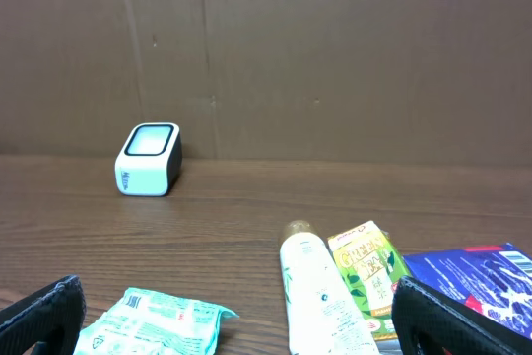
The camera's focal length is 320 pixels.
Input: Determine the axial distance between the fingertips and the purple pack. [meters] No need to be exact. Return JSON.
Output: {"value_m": 0.13}
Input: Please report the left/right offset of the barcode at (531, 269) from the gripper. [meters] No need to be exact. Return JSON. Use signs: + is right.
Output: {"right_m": 0.24}
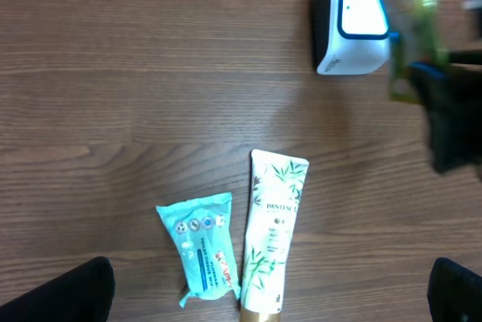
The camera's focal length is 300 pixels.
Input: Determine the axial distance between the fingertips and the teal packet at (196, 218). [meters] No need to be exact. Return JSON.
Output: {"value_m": 0.22}
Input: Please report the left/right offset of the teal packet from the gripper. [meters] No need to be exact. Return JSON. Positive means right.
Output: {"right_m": -0.08}
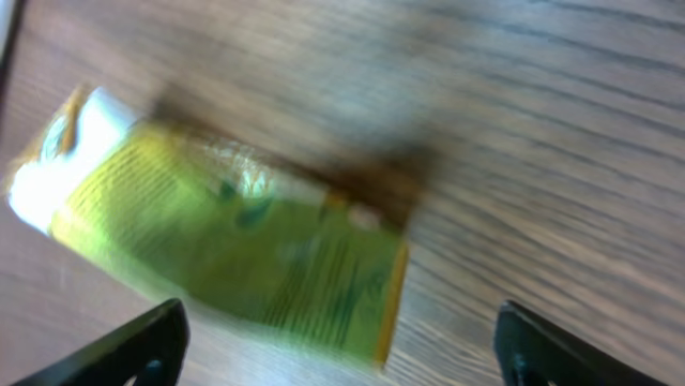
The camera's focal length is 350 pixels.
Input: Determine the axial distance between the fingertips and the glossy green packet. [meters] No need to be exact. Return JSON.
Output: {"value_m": 0.03}
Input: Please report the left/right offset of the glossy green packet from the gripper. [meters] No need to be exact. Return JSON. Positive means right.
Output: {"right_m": -0.04}
